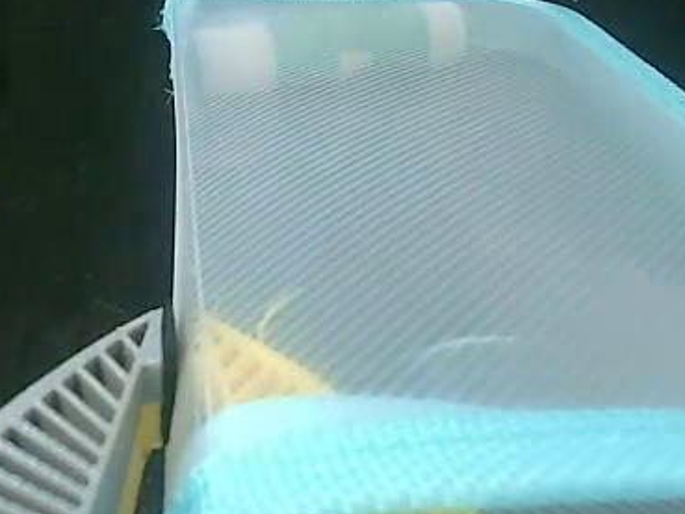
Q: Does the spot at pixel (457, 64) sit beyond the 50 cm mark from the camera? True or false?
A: false
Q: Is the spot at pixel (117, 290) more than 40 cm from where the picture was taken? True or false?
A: false
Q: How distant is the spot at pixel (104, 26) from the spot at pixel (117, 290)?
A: about 7.8 cm
